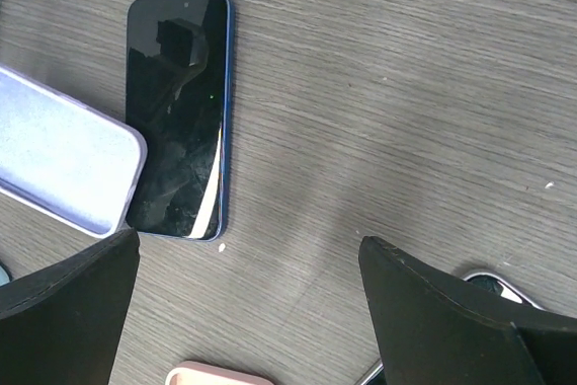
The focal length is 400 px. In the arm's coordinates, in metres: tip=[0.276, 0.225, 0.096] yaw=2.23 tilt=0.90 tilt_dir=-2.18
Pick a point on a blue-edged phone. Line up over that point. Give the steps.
Blue-edged phone: at (177, 118)
Spot straight below the gripper: (300, 225)
Error right in the image ≈ -0.074 m
Error up in the image ≈ 0.063 m
Image right, in the arm's axes = (cos(yaw), sin(yaw)) = (cos(2.23), sin(2.23)) = (-0.612, 0.790)
Image up, in the arm's axes = (-sin(yaw), cos(yaw)) = (-0.790, -0.612)
Move = error right × image right + error up × image up = -0.074 × (-0.612, 0.790) + 0.063 × (-0.790, -0.612) = (-0.004, -0.097) m
Target = tip + move = (0.276, 0.225) + (-0.004, -0.097) = (0.272, 0.128) m
Length of the move = √((-0.004)² + (-0.097)²) = 0.097 m
Already lined up (within 0.02 m)? 0.097 ≥ 0.02, so no
